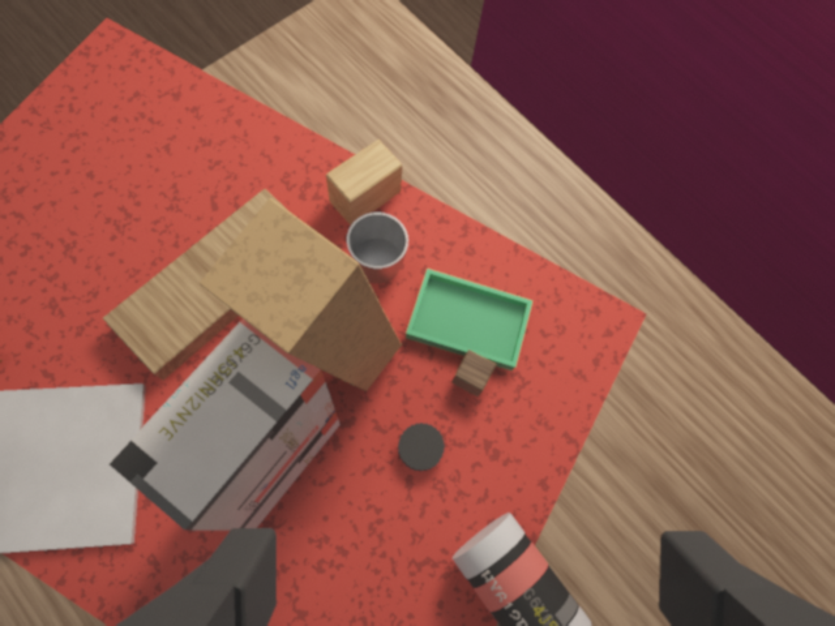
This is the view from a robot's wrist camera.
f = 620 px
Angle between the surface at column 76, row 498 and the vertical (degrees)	90
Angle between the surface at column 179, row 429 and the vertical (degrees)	90
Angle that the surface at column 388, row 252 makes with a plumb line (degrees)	89
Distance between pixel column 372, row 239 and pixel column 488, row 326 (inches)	4.6
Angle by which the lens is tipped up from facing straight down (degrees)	19
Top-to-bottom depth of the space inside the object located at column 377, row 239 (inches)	1.4
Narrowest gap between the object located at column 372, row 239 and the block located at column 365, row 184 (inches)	0.5
